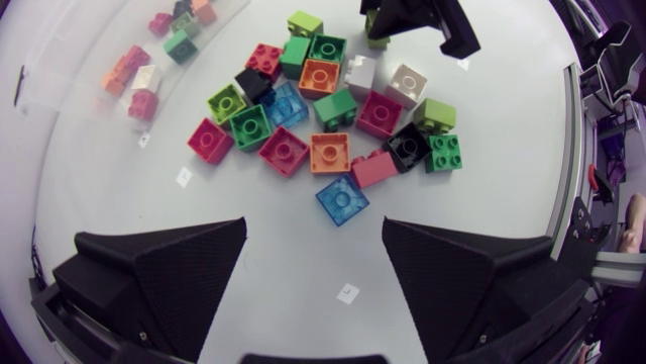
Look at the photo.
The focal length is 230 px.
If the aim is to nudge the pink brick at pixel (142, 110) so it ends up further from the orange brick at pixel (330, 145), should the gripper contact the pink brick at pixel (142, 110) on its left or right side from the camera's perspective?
right
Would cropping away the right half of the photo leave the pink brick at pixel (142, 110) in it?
yes
